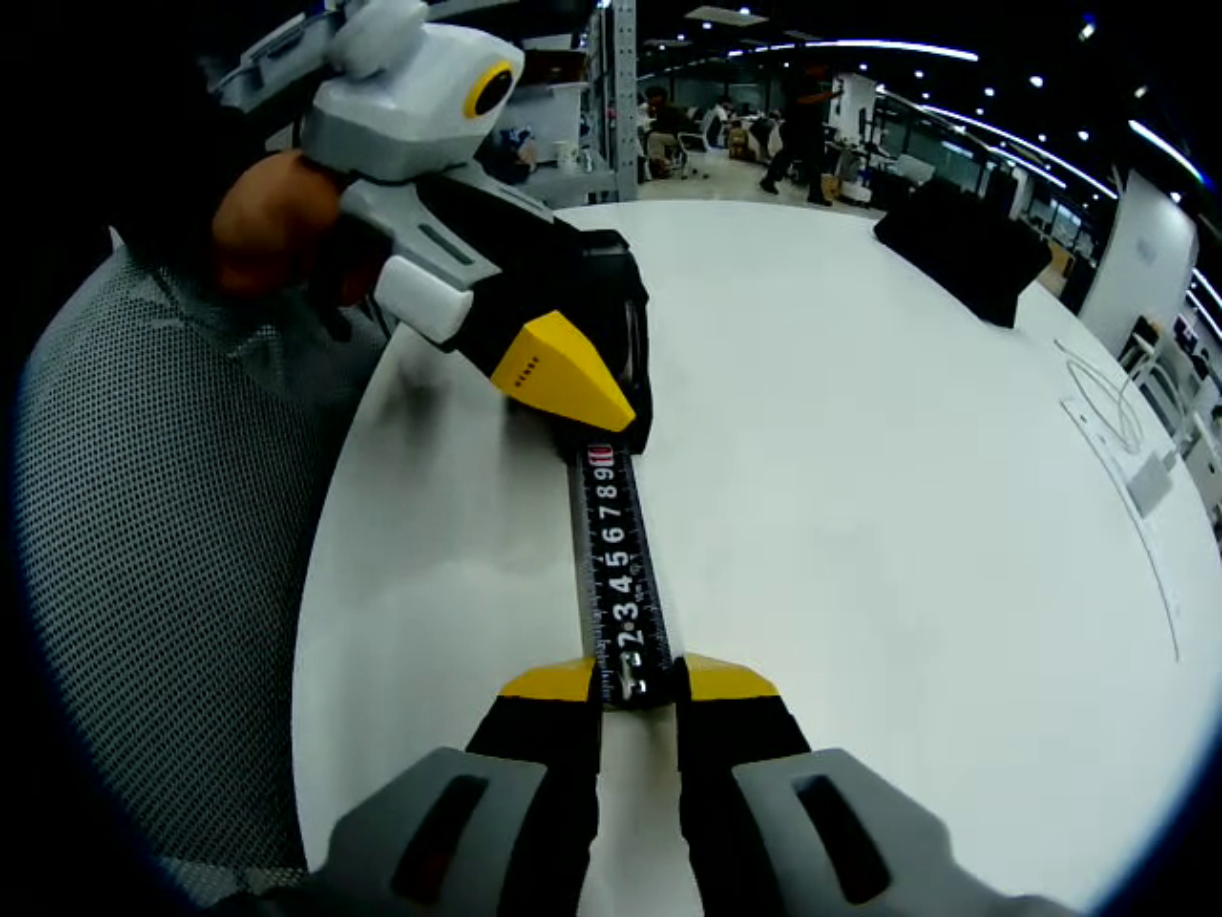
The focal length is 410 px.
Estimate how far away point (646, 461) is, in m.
0.180
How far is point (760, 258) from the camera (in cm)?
32.6
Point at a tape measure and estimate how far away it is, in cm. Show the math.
Location: (617, 581)
Opposite edges: (581, 583), (652, 569)
Size in the image = √((652 - 581)² + (583 - 569)²) = 72 px
Physical size ≈ 2.5 cm
Distance = focal length × physical size / size in the image = 410 × 2.5 / 72 = 14.2 cm
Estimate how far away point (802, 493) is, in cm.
16.6
